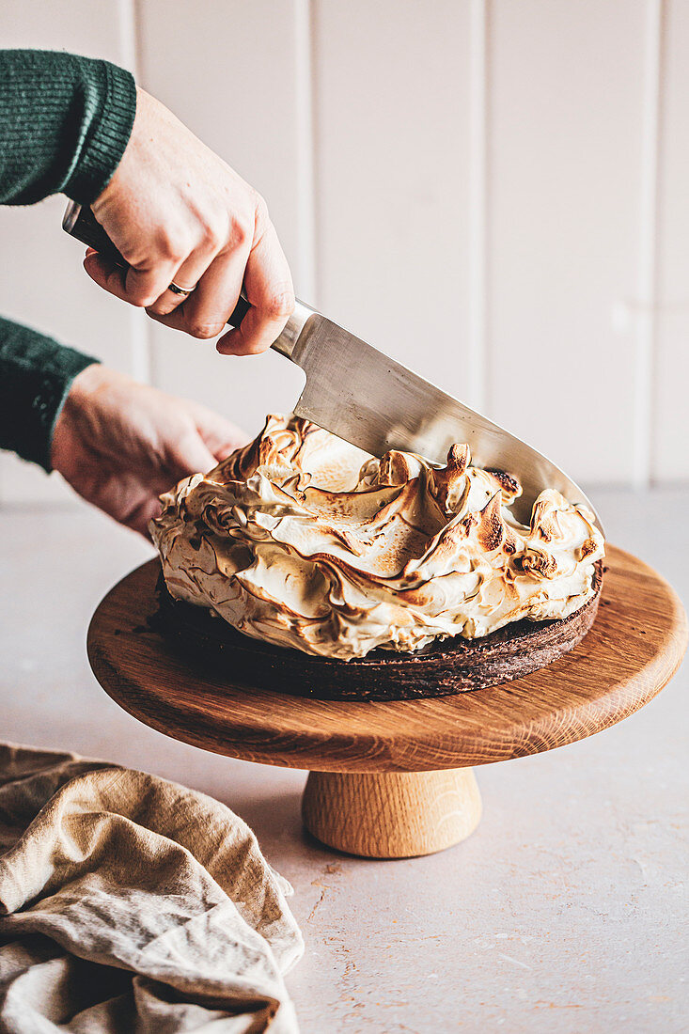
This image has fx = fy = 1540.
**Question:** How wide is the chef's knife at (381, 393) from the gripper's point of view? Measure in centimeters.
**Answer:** Looks like 4.8 centimeters.

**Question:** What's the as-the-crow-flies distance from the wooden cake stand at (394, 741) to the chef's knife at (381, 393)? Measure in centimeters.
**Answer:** Best guess: 20.2 centimeters.

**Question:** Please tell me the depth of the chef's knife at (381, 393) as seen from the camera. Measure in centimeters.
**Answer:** The depth is 80.8 centimeters.

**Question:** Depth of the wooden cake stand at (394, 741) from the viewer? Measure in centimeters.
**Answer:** Depth: 69.2 centimeters.

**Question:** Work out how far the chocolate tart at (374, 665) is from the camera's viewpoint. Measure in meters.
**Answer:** About 0.725 meters from the camera.

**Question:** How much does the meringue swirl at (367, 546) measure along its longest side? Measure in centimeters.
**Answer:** It's 21.7 centimeters long.

